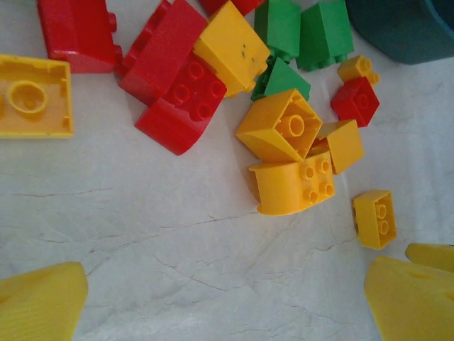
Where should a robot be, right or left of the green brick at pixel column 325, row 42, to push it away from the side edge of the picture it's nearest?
right
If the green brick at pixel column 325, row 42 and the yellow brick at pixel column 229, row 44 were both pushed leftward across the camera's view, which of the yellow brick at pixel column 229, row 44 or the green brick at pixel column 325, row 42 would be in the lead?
the yellow brick
